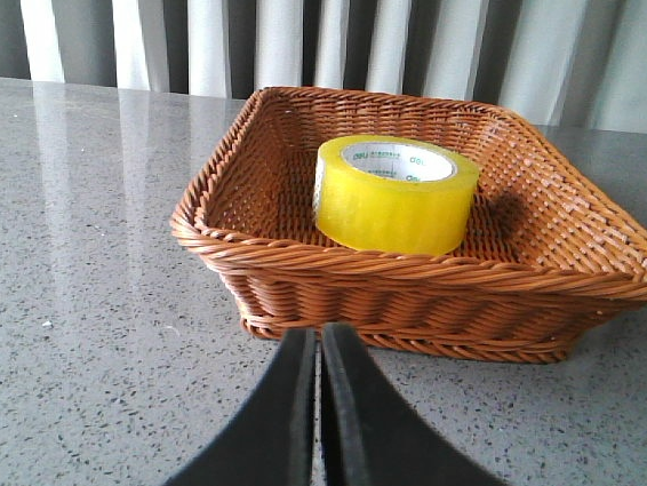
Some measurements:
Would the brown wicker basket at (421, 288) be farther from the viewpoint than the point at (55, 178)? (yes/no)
no
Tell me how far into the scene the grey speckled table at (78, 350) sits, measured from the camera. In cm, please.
27.8 centimetres
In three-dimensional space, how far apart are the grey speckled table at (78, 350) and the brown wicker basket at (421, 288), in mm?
168 millimetres
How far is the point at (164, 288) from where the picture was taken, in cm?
32.9 centimetres
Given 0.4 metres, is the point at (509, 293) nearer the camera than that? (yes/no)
yes
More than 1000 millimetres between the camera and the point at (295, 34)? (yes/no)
no
